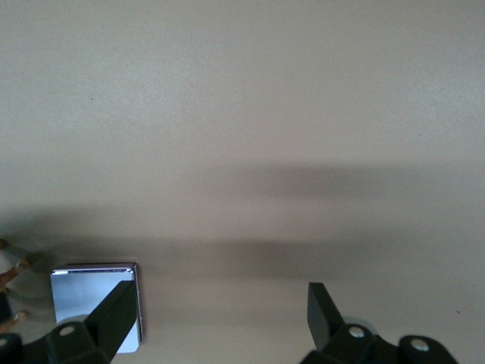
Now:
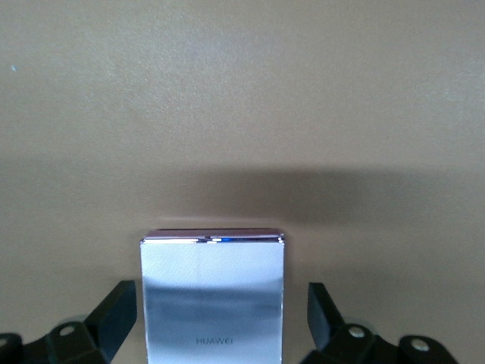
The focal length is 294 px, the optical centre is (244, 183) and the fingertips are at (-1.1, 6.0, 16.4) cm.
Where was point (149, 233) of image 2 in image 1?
[57, 267]
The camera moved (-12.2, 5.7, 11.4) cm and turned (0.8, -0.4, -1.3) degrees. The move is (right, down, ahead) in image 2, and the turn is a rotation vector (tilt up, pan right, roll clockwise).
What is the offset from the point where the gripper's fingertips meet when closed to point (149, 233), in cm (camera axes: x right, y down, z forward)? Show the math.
In image 1: (57, 267)
Lens distortion: small
Corrected for the turn = (57, 267) rotated by (-0.8, 0.4, 1.3) degrees = (57, 267)
Disparity in x = 57 − 149 = -92 px
Pixels from centre = 57 − 244 = -187 px
Depth = (focal length × move right − pixels from centre × move ahead) / disparity = (294 × (-12.2) − (-187) × 11.4) / (-92) = (-3586.8 − (-2131.8)) / (-92) = -1455 / (-92) = 15.8 cm
Right of the camera = (x − centre x) × depth / focal length = (149 − 244) × 15.8 / 294 = -5.1 cm
Down from the camera = (y − centre y) × depth / focal length = (233 − 183) × 15.8 / 294 = 2.7 cm
Offset = (right, down, depth) − fingertips = (-5.1, 2.7, 15.8) − (-1.1, 6.0, 16.4) = (-4.0, -3.3, -0.6) cm
Between the fingers? no
